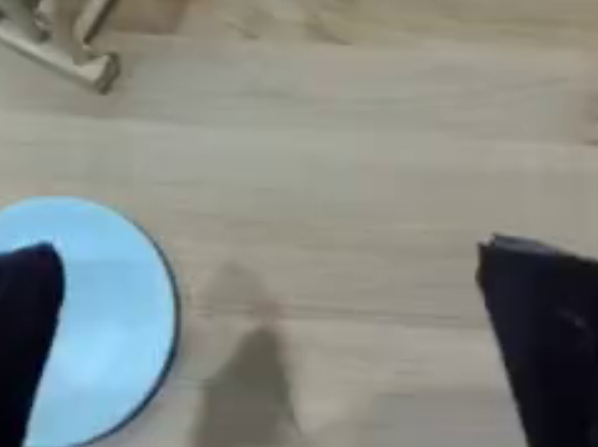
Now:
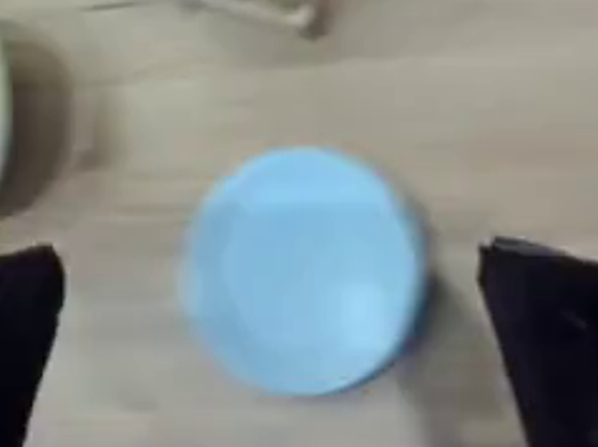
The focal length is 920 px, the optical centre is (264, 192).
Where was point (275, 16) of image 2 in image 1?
[64, 64]
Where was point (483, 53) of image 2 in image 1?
[260, 134]
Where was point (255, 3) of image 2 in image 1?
[44, 47]
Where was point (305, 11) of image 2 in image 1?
[98, 65]
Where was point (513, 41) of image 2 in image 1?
[288, 127]
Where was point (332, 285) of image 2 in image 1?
[88, 336]
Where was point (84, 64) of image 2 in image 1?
out of view
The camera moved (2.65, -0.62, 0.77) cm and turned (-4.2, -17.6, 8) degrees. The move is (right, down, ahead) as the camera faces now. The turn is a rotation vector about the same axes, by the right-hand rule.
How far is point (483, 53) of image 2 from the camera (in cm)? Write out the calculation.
Match in image 1: (260, 134)
Lens distortion: small
Without the rotation = (260, 134) rotated by (4.2, 17.6, -8) degrees = (538, 42)
Disparity in x = 538 - 483 = 55 px
Pixels from centre = 538 - 264 = 274 px
Depth = (focal length × move right - pixels from centre × move ahead) / disparity = (920 × 2.65 - 274 × 0.77) / 55 = (2438 - 210.98) / 55 = 2227.02 / 55 = 40.5 cm
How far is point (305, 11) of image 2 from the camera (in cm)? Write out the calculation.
Match in image 1: (98, 65)
Lens distortion: small
Without the rotation = (98, 65) rotated by (4.2, 17.6, -8) degrees = (361, 2)
Disparity in x = 361 - 305 = 56 px
Pixels from centre = 361 - 264 = 97 px
Depth = (focal length × move right - pixels from centre × move ahead) / disparity = (920 × 2.65 - 97 × 0.77) / 56 = (2438 - 74.69) / 56 = 2363.31 / 56 = 42.2 cm
